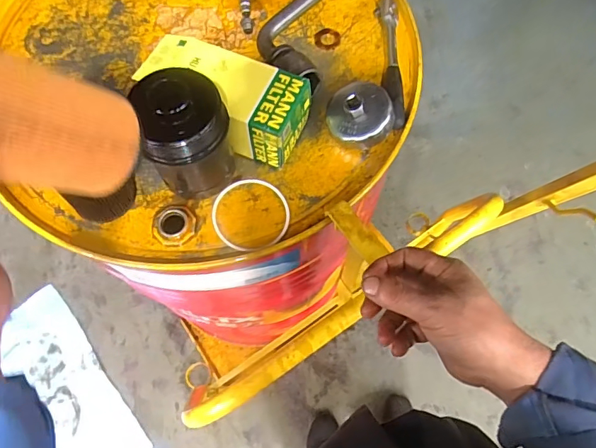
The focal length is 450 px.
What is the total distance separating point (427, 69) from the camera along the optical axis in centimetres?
158.9

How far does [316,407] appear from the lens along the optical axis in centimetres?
128.0

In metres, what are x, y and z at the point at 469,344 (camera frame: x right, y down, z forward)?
(0.123, 0.086, 0.325)

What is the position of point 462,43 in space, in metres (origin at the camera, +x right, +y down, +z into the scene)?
(0.557, -0.609, 1.537)

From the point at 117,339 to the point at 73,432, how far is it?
0.27m

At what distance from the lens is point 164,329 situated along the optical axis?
1.39 m

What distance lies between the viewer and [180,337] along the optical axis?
1.36m

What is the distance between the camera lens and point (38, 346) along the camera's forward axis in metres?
1.34

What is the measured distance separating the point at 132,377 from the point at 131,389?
0.03m

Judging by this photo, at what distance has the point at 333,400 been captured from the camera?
128.6 cm

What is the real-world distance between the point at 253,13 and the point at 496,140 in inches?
45.15

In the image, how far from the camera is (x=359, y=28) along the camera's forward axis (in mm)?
608

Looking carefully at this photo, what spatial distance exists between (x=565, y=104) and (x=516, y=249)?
459 millimetres

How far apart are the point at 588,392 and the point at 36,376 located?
1.42 meters

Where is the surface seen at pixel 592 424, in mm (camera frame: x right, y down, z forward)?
(190, 130, 294)

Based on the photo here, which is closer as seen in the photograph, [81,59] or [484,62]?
[81,59]

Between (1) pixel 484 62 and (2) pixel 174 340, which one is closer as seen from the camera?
(2) pixel 174 340

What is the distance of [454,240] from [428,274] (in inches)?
11.11

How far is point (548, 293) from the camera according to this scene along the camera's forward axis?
135.7cm

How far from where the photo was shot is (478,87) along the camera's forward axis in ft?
4.98

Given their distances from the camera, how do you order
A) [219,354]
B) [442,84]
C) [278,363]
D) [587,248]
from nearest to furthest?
[278,363] → [219,354] → [587,248] → [442,84]

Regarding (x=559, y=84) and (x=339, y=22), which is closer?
(x=339, y=22)

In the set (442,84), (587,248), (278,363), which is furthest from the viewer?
(442,84)
